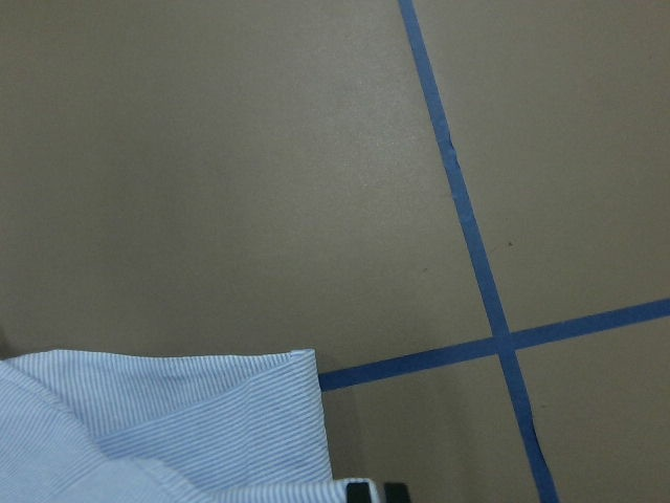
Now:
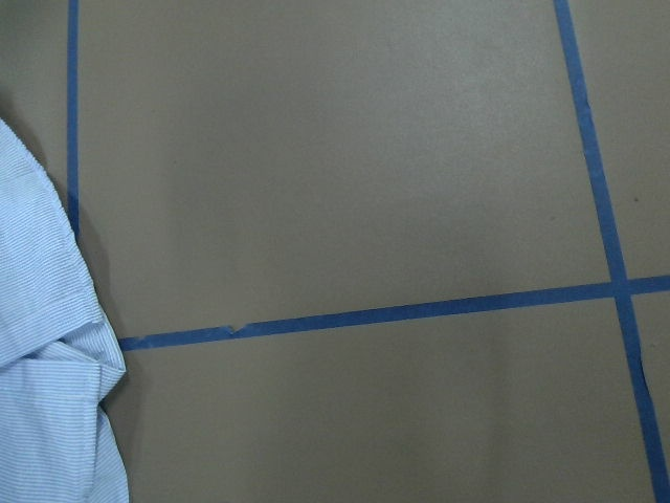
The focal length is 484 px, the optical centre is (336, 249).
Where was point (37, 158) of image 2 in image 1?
out of view
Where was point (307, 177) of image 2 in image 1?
[143, 236]
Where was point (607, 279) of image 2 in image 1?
[489, 334]
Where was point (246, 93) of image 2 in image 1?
[70, 140]
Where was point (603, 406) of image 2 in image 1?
[498, 485]
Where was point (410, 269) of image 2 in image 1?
[270, 340]
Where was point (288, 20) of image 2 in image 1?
[122, 58]
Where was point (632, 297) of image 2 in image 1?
[516, 352]
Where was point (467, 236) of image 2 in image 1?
[334, 295]
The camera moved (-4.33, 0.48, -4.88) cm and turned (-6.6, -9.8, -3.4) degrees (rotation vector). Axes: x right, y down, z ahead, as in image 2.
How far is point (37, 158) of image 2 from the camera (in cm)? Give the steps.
Same point in image 1: out of view, so can't triangulate
Depth: about 40.8 cm
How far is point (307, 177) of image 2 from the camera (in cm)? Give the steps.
Same point in image 1: (143, 236)
Lens distortion: small
Without the rotation = (143, 236) rotated by (6.6, 9.8, 3.4) degrees = (235, 173)
Parallax in x = 235 - 307 = -72 px
Pixels from centre = 235 - 336 = -101 px
Depth = (focal length * move right - pixels from centre * move ahead) / parallax = (484 * (-4.33) - (-101) * (-4.88)) / (-72) = (-2095.72 - 492.88) / (-72) = -2588.6 / (-72) = 36.0 cm
